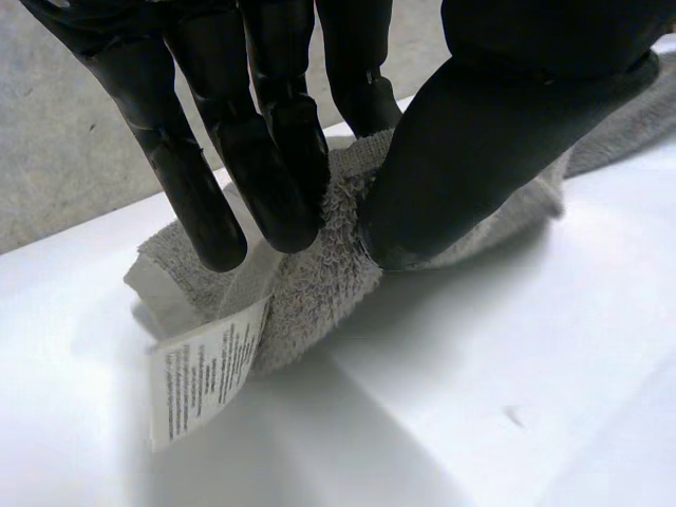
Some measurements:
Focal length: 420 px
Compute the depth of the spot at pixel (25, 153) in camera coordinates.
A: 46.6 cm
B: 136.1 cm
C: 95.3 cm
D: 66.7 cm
A

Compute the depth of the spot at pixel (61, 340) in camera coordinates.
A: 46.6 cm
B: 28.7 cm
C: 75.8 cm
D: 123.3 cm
B

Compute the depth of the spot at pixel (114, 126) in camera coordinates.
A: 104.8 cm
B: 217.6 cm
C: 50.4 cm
C

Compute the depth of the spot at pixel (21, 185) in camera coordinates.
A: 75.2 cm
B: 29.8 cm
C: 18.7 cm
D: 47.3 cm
D

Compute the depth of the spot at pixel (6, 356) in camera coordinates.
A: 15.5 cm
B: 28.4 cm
B

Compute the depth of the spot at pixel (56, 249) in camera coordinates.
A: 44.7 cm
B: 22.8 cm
A

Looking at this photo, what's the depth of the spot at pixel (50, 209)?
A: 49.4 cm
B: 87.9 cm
A

